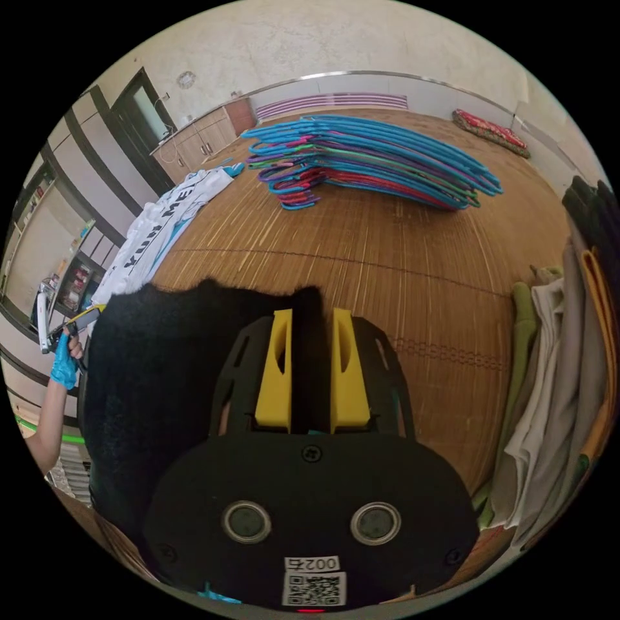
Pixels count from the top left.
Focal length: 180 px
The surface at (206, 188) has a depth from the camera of 15.1 inches.
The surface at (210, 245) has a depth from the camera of 11.4 inches.
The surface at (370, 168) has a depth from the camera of 8.2 inches.
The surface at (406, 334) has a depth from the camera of 6.7 inches.
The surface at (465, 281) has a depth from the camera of 7.0 inches.
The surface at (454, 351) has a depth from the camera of 6.0 inches.
